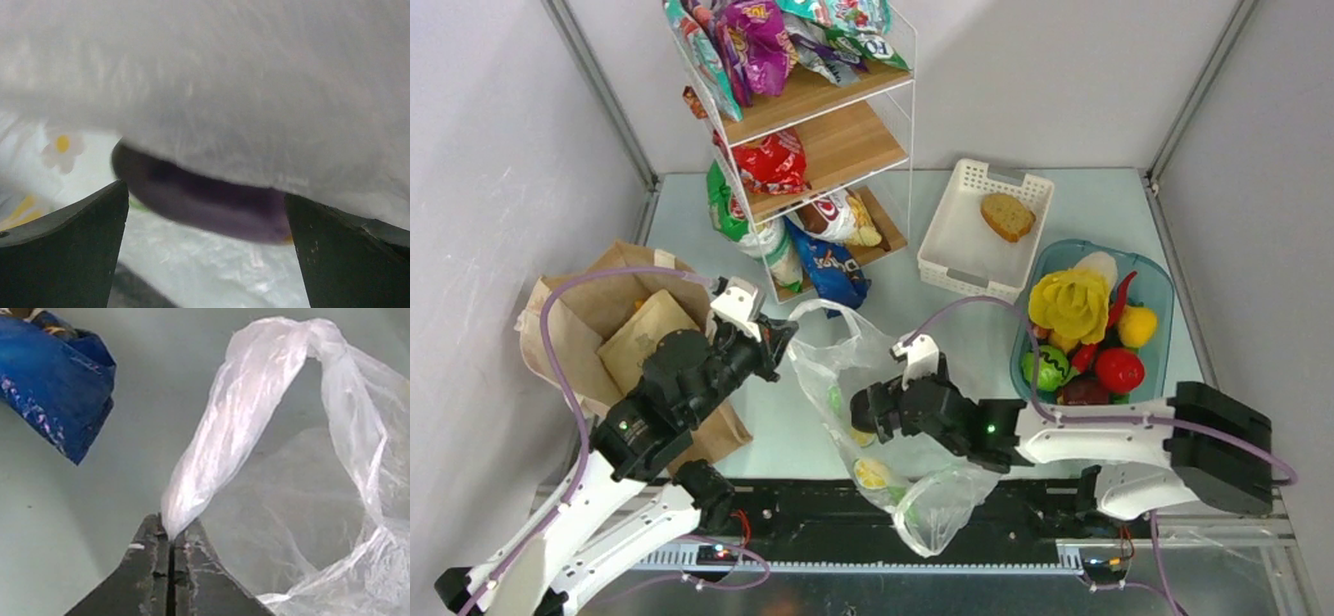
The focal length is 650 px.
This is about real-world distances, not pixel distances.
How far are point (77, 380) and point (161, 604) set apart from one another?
296mm

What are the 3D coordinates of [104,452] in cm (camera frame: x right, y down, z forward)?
(-7.0, -0.6, 44.3)

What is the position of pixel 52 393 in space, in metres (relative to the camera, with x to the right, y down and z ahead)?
(-0.084, -0.038, 0.352)

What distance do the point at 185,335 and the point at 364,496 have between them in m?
0.320

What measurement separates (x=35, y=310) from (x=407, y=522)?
334 mm

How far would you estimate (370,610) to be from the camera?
0.197 m

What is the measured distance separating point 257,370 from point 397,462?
99 mm

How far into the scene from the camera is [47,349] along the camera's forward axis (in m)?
0.374

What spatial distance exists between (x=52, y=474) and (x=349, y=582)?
0.914 ft

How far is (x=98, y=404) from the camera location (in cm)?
38.2

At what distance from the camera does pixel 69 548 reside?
409 millimetres

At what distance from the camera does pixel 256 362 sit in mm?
141

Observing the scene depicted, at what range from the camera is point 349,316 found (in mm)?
529

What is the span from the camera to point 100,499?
0.427 meters

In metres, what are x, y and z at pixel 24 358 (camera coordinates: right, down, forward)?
(-0.100, -0.057, 0.353)

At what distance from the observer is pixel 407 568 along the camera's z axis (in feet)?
0.681

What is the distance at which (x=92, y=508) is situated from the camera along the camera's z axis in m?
0.423

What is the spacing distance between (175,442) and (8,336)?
14.2cm
